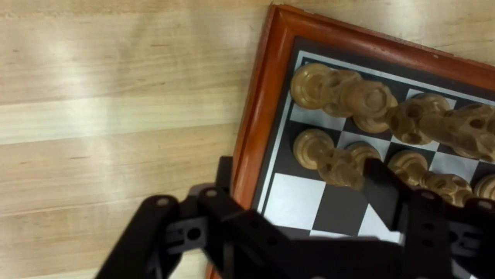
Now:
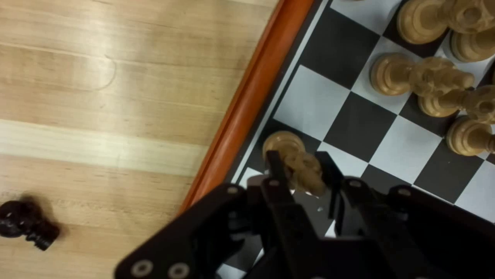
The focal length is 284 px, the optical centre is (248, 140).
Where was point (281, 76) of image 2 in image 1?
[260, 185]
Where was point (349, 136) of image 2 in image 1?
[334, 219]
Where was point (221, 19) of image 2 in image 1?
[193, 142]
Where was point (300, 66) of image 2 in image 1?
[275, 173]
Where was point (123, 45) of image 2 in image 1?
[109, 187]
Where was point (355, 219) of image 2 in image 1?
on the gripper
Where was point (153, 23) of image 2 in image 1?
[131, 162]
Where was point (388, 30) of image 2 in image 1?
[346, 125]
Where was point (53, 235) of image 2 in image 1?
out of view
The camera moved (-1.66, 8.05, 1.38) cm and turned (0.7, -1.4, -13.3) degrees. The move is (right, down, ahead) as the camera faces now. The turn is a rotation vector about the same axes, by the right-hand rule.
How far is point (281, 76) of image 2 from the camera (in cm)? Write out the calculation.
In image 1: (260, 185)
Lens distortion: small
Without the rotation = (260, 185) rotated by (-0.7, 1.4, 13.3) degrees = (256, 191)
Shift in y = 191 − 76 = 115 px
Pixels from centre = 191 − 140 = 51 px
Depth = (focal length × move down − pixels from centre × move ahead) / shift = (284 × 8.05 − 51 × 1.38) / 115 = (2286.2 − 70.38) / 115 = 2215.82 / 115 = 19.3 cm
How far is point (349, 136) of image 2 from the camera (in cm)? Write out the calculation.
In image 1: (334, 219)
Lens distortion: small
Without the rotation = (334, 219) rotated by (-0.7, 1.4, 13.3) degrees = (321, 242)
Shift in y = 242 − 136 = 106 px
Pixels from centre = 242 − 140 = 102 px
Depth = (focal length × move down − pixels from centre × move ahead) / shift = (284 × 8.05 − 102 × 1.38) / 106 = (2286.2 − 140.76) / 106 = 2145.44 / 106 = 20.2 cm
